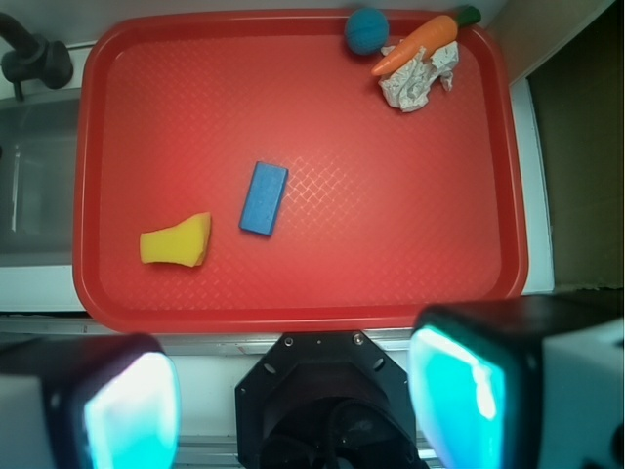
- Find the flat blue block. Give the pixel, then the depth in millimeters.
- (264, 198), 280 mm
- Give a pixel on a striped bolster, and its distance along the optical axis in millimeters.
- I can't see the striped bolster here.
